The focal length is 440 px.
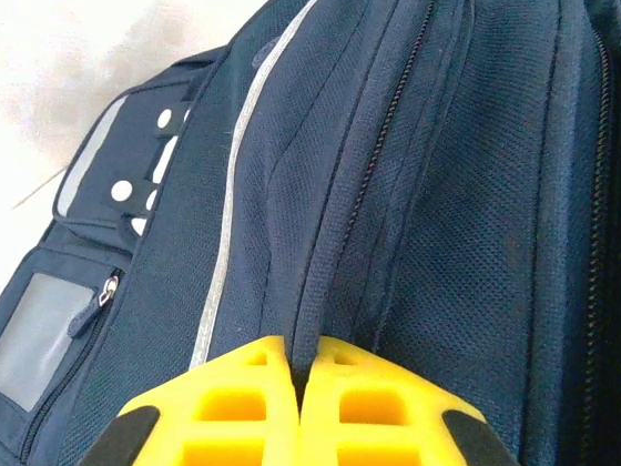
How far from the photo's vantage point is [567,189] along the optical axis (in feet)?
0.309

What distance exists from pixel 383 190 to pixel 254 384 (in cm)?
4.8

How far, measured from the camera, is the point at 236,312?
0.408ft

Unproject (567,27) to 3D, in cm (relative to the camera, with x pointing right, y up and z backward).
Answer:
(6.4, 5.1, -10.8)

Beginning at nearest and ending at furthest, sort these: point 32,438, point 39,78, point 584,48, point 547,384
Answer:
point 547,384, point 584,48, point 32,438, point 39,78

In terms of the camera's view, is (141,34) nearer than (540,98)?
No

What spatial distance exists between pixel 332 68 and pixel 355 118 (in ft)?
0.105

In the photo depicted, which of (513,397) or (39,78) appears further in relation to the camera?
(39,78)

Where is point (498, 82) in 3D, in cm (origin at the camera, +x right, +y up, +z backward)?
(4.8, 3.8, -11.1)

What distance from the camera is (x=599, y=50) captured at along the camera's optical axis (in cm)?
11.1

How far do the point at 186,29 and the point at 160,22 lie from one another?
0.099 feet

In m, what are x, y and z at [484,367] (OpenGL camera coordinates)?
(0.035, -0.027, -0.089)

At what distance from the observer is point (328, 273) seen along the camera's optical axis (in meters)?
0.084

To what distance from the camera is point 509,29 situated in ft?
0.379

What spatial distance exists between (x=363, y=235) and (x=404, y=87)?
0.115 feet

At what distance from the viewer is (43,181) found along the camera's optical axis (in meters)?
0.420

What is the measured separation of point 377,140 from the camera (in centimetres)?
9.2

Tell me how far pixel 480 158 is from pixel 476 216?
1.5cm

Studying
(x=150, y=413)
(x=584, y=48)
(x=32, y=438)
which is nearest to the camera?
(x=150, y=413)

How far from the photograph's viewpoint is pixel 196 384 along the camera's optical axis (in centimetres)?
7.1

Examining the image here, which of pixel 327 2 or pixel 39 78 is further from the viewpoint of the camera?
pixel 39 78

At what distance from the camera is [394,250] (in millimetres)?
98
